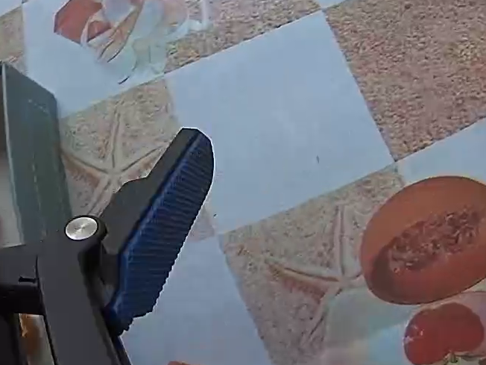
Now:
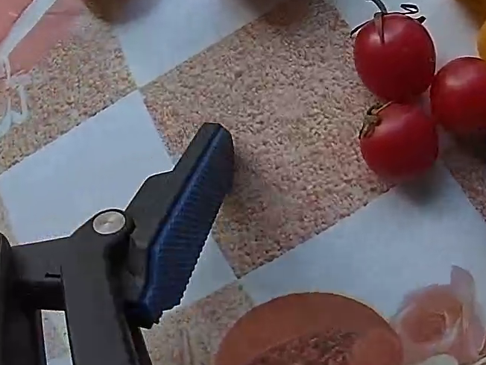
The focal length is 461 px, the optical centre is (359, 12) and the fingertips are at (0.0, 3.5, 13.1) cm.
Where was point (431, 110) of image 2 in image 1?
out of view
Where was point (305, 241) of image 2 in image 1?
[452, 134]
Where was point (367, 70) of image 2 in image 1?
out of view
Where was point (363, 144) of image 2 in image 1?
out of view
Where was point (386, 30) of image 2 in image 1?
out of view
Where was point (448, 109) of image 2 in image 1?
out of view
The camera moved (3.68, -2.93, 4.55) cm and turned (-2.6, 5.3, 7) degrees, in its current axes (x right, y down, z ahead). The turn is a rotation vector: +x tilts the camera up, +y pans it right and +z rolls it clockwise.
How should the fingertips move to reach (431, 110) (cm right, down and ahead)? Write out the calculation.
Same point in image 1: out of view, so can't triangulate
Estimated depth ≈ 11.8 cm
Right of the camera = (x − centre x) × depth / focal length = (431 − 359) × 11.8 / 461 = 1.8 cm
Down from the camera = (y − centre y) × depth / focal length = (110 − 12) × 11.8 / 461 = 2.5 cm
From the fingertips = (right, down, depth) − fingertips = (1.8, 2.5, 11.8) − (0.0, 3.5, 13.1) = (1.8, -1.0, -1.3) cm
Is that point where the fingertips would close? maybe
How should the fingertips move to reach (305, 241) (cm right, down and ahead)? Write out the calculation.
Same point in image 1: (452, 134)
Lens distortion: too large to triangulate
Estimated depth ≈ 11.2 cm
Right of the camera ≈ -1.4 cm
Down from the camera ≈ 6.1 cm
From the fingertips = (right, down, depth) − fingertips = (-1.4, 6.1, 11.2) − (0.0, 3.5, 13.1) = (-1.4, 2.6, -1.9) cm
Is that point where the fingertips would close? no
